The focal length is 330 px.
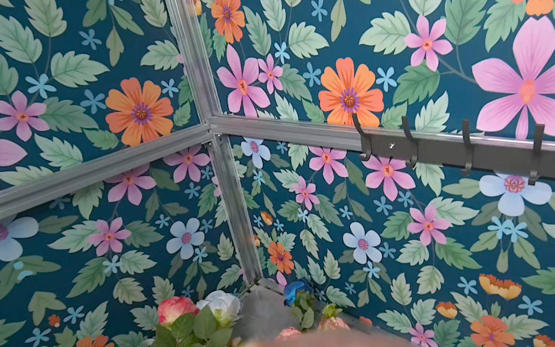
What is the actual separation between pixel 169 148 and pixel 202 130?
81mm

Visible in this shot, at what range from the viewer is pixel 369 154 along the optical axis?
1.580 ft

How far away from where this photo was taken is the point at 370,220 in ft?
1.899

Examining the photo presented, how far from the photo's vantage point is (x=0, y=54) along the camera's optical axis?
0.547 m

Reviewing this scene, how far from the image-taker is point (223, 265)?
871 mm

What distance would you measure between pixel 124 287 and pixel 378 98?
59.1 centimetres

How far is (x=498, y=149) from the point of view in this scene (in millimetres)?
356

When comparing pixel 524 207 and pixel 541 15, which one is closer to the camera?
pixel 541 15

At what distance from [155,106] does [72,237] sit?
10.30 inches

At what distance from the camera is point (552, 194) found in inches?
14.20

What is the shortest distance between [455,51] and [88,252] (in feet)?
2.190

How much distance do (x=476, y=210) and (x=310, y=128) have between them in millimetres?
297

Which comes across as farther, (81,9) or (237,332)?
(237,332)

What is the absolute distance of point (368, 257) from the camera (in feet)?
2.010

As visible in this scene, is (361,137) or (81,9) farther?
(81,9)

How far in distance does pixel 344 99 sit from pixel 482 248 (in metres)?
0.304

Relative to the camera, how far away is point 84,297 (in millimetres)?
654

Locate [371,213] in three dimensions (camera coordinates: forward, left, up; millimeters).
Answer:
(571, -174, -67)

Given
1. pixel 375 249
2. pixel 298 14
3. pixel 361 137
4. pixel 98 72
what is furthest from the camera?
pixel 98 72

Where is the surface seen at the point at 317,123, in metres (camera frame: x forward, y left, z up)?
(0.578, -0.075, 0.080)

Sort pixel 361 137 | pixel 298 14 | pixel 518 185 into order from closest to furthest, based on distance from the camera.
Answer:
pixel 518 185, pixel 361 137, pixel 298 14

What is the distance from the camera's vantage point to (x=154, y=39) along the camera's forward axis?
69.2 cm

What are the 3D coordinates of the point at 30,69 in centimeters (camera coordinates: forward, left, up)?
(56.9, 35.0, 13.6)
